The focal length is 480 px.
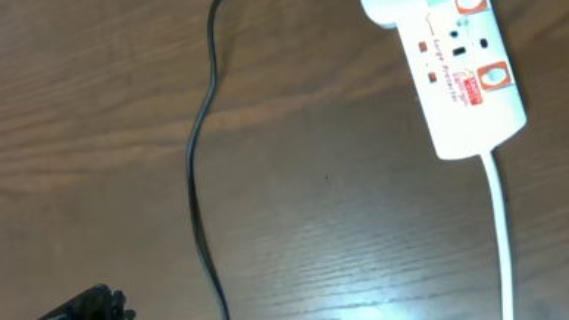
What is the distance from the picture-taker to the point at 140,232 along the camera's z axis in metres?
0.443

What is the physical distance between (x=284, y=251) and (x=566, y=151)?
0.229 meters

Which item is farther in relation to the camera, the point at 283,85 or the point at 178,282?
the point at 178,282

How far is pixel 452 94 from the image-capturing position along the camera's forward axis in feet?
1.032

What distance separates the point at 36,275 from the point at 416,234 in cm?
36.4

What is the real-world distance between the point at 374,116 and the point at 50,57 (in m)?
0.303

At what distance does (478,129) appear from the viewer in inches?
12.25

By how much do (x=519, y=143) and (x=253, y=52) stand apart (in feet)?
0.713

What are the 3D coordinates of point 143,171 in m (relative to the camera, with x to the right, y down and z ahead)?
(-0.122, 0.009, 0.436)

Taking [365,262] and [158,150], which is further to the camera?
[158,150]

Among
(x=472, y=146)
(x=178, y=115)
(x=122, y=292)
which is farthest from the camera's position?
(x=122, y=292)

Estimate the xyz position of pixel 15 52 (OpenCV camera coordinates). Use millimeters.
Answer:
(-249, -101, 469)

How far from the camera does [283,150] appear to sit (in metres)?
0.389

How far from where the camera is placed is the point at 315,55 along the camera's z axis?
371 mm

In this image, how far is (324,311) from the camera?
1.285ft

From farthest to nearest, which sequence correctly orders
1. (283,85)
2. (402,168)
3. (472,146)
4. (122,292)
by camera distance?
(122,292), (283,85), (402,168), (472,146)

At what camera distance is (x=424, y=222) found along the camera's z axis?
0.356 m

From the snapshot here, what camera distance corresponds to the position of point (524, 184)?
328 mm

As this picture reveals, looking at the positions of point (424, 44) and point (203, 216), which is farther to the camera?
point (203, 216)

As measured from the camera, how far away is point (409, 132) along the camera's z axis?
0.352m

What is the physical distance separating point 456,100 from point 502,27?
67 mm

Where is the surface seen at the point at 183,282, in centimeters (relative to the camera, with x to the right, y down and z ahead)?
(-8.7, 10.6, 43.4)

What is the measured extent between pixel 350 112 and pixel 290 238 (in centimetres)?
11.5
